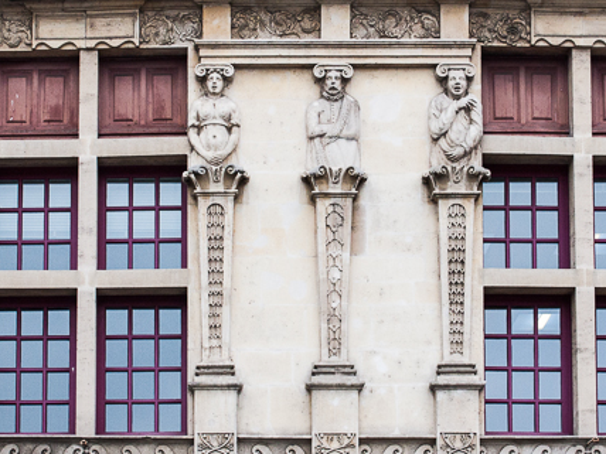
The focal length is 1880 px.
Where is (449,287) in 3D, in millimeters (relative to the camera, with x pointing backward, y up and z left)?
(-27769, -901, -2170)

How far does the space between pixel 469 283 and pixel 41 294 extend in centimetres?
647

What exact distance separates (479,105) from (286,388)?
520 centimetres

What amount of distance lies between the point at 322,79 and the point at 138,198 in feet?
11.1

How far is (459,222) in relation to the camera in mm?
28016

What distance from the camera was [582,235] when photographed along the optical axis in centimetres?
2824

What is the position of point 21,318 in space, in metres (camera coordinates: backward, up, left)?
(-28.66, -1.40, 4.28)

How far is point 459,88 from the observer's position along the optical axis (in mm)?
28438

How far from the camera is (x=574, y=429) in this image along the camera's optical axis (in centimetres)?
2780

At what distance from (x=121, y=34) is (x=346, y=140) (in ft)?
12.9

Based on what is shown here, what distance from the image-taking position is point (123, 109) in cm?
2904

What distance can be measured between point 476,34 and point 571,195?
9.53ft

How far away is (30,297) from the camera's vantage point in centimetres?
2862

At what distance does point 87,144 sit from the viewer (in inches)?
1126

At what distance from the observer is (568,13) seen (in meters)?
29.1

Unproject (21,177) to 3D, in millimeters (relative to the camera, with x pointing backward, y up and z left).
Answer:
(-29081, 766, 4343)

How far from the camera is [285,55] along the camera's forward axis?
28.7 meters

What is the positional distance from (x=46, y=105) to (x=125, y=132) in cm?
135
